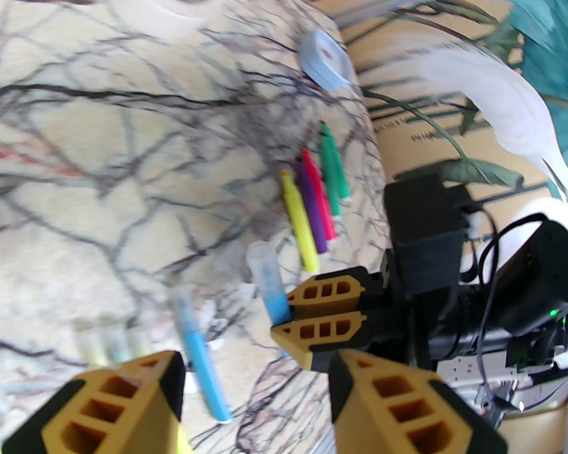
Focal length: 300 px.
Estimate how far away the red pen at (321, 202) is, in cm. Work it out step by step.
Physical size ≈ 11.5 cm
Endpoints: (307, 149), (332, 239)
Size in pixels = √((332 - 307)² + (239 - 149)²) = 93 px
Depth = focal length × physical size / size in pixels = 300 × 11.5 / 93 = 37.1 cm
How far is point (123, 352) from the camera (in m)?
0.15
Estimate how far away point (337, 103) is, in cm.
47.0
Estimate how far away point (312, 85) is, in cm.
41.1
